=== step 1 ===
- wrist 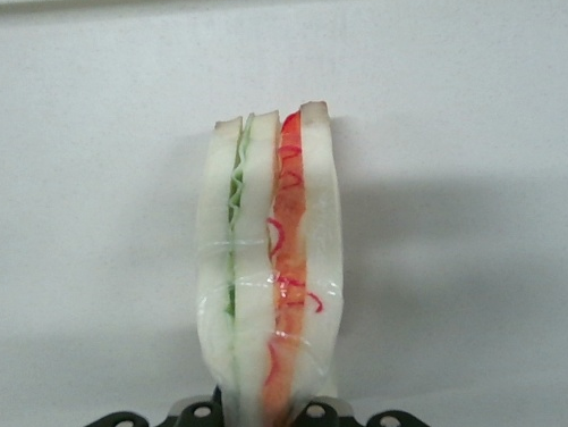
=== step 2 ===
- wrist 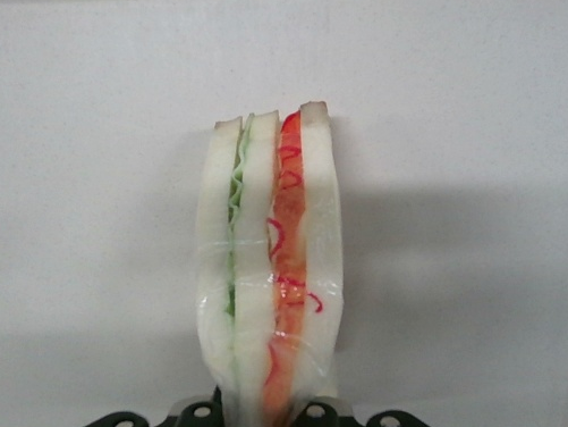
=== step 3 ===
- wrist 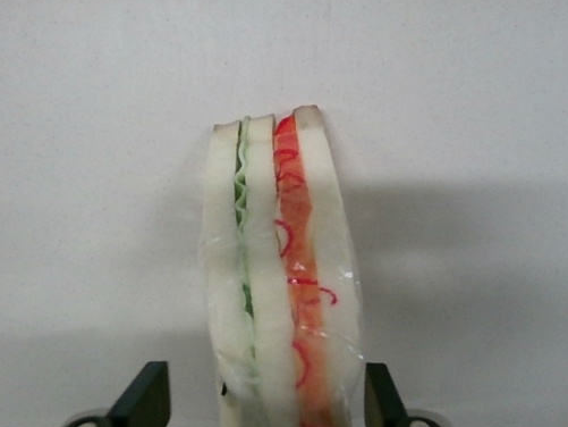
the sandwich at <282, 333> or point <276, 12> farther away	point <276, 12>
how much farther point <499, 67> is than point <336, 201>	34 mm
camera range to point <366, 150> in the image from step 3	196 mm
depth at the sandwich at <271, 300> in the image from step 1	131 mm
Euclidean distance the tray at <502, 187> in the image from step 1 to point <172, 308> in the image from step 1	179 mm
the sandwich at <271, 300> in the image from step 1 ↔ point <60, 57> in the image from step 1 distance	157 mm
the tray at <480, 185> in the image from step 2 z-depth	211 mm
